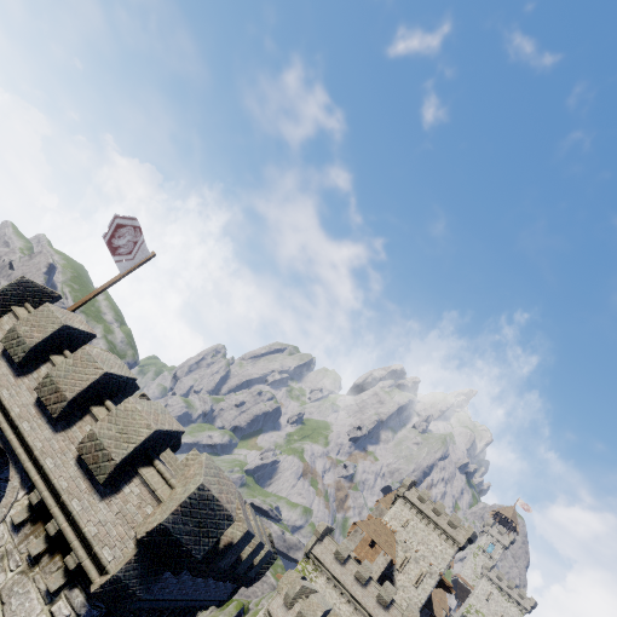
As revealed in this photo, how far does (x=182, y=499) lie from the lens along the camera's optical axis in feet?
27.7

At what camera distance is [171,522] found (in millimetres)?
8219

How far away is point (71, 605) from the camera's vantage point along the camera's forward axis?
26.3 feet

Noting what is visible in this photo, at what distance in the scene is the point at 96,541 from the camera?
837cm

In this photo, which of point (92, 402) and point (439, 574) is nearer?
point (92, 402)

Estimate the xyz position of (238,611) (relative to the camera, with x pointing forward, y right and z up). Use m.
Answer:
(42.74, -8.20, -35.21)

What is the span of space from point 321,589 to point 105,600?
4374cm

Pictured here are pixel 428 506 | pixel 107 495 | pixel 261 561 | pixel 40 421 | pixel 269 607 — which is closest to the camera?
pixel 107 495

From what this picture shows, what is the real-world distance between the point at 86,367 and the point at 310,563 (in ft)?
146

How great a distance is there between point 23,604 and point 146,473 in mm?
3714

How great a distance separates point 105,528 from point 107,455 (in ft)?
5.36

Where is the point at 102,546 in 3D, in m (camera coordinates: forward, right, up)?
(8.31, -4.76, -5.48)

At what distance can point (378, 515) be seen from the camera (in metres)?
69.7

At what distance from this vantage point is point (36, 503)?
357 inches

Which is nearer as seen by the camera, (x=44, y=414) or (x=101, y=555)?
(x=101, y=555)

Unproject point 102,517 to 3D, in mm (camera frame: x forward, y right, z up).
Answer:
(8690, -4958, -5009)

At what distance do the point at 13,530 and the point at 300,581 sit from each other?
84.6ft

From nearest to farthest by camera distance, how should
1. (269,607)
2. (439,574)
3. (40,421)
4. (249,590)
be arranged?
1. (40,421)
2. (269,607)
3. (439,574)
4. (249,590)

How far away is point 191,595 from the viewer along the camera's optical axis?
11.6 metres

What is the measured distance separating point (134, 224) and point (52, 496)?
29.8 feet

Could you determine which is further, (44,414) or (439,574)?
(439,574)

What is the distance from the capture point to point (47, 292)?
1331 cm

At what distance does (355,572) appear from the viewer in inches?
1700
